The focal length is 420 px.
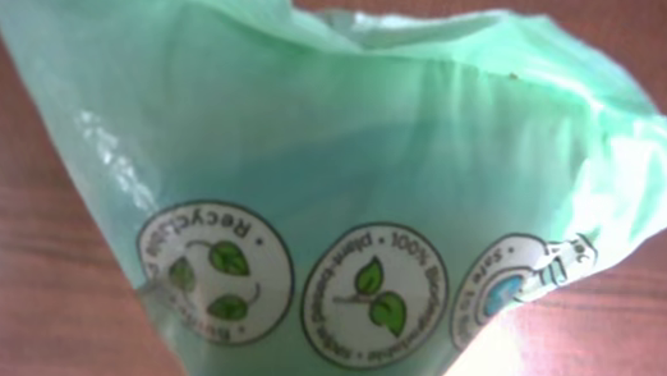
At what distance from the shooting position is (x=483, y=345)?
0.237 metres

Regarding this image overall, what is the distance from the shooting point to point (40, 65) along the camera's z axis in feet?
0.548

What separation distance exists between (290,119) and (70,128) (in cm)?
9.9

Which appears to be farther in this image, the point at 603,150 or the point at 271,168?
the point at 603,150

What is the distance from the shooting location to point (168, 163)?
7.14 inches

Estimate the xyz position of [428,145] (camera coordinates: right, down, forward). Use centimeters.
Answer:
(4.5, -2.1, 20.3)

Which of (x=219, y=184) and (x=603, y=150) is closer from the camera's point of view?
(x=219, y=184)

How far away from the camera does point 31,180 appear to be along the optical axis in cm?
17.8

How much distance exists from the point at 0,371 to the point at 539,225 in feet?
0.936

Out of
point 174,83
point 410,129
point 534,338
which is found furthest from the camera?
point 534,338

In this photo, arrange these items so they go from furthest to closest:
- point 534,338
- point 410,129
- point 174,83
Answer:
point 534,338
point 410,129
point 174,83

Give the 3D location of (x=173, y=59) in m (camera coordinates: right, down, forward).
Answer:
(-0.071, -0.057, 0.176)

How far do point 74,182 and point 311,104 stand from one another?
0.115m

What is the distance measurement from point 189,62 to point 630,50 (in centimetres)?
20.5

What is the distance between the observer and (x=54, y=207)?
0.601 ft

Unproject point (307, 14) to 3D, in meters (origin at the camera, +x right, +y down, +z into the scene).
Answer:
(-0.011, -0.075, 0.177)

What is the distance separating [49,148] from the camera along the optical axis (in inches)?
6.92

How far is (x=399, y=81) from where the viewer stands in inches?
7.66

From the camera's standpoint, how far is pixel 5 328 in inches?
7.68

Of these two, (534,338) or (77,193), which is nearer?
(77,193)

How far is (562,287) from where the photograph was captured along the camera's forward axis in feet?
0.764

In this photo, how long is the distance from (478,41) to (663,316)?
0.620ft
